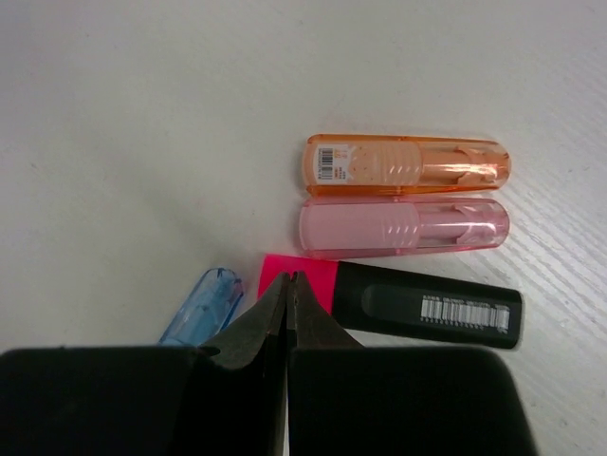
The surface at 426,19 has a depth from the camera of 16.9 cm.
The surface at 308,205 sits 16.0 cm from the camera.
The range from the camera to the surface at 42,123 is 19.0 cm.
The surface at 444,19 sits 16.8 cm from the camera.
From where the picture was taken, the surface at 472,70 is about 16.5 cm away.
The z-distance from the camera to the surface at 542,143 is 16.0 cm.
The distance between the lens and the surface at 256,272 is 17.2 cm.
